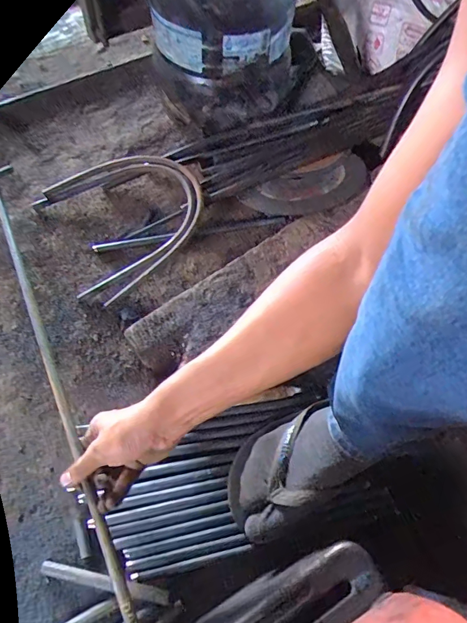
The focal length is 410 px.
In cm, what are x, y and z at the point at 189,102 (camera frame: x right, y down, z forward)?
(-7.8, -36.6, 71.3)

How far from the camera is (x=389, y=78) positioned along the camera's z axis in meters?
0.73

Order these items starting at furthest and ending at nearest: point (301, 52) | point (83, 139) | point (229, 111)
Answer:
point (301, 52) → point (83, 139) → point (229, 111)

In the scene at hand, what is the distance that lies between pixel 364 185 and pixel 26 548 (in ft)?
2.14

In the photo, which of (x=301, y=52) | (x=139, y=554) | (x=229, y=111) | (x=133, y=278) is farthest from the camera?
(x=301, y=52)

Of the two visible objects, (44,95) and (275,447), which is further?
(44,95)

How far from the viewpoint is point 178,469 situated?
1.598 feet

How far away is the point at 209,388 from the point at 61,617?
0.29 meters

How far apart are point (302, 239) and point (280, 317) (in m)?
0.26

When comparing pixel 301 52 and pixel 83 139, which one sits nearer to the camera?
pixel 83 139

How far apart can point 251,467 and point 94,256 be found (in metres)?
0.40

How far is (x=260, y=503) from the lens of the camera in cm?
44.2

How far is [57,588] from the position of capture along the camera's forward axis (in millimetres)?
428

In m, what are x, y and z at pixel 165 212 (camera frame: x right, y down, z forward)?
(-0.114, -0.165, 0.680)

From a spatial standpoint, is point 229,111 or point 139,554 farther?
point 229,111

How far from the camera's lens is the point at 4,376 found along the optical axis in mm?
541

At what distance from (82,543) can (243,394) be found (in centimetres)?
25.2

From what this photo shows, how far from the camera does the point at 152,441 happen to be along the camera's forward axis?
0.40 metres

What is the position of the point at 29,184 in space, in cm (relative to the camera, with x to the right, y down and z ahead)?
(-35.8, -22.3, 71.3)

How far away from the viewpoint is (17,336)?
56.7cm

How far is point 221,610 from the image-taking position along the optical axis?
0.42m

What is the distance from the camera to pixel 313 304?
0.35m

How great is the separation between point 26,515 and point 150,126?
2.264ft
